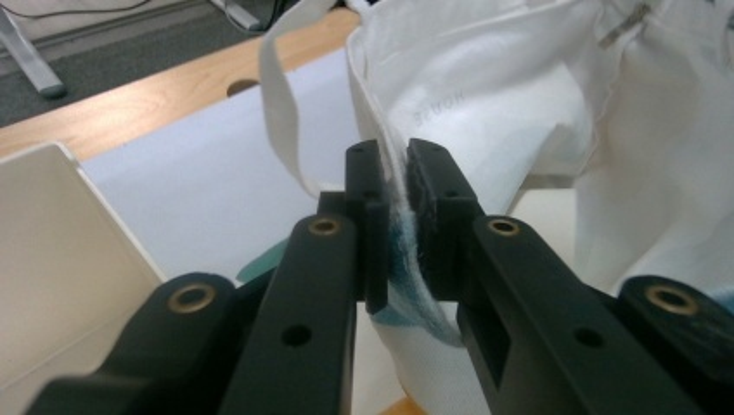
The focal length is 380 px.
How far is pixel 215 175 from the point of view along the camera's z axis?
0.337m

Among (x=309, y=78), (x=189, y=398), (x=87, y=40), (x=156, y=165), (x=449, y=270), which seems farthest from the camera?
(x=87, y=40)

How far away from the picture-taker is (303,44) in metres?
0.509

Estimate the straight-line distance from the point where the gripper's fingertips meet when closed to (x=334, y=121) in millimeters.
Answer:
312

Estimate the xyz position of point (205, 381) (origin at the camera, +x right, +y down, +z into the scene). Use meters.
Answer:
(-0.023, 0.025, 0.054)

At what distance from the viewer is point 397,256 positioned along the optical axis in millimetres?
94

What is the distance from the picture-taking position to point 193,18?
156.4cm

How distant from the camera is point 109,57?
52.27 inches

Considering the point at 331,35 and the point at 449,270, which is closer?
the point at 449,270

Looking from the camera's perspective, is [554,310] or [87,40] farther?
[87,40]

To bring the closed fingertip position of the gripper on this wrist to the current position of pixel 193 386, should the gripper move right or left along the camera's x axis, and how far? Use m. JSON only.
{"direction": "left", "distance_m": 0.028}

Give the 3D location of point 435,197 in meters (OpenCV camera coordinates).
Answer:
(0.015, -0.002, 0.086)

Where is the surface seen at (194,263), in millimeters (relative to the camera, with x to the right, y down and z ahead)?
(-131, 43, 286)

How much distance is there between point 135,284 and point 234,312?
0.223m

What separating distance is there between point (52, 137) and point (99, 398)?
0.419m

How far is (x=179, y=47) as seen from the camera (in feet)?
4.708

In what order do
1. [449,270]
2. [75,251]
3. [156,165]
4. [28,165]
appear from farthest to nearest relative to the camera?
[156,165] > [75,251] > [28,165] > [449,270]

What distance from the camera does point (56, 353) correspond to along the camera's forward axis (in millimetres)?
232

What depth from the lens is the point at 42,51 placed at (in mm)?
1283

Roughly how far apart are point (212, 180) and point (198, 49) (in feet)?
4.485

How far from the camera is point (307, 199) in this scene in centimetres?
33.9

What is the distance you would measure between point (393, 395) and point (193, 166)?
0.255 m

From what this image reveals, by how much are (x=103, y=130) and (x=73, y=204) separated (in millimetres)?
241

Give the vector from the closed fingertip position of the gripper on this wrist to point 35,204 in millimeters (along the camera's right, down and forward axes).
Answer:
(-150, 3, 55)

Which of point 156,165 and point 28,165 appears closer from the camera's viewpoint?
point 28,165

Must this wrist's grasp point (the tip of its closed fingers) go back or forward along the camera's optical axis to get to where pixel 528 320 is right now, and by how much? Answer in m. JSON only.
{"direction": "back", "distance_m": 0.051}

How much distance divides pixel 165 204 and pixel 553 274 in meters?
0.317
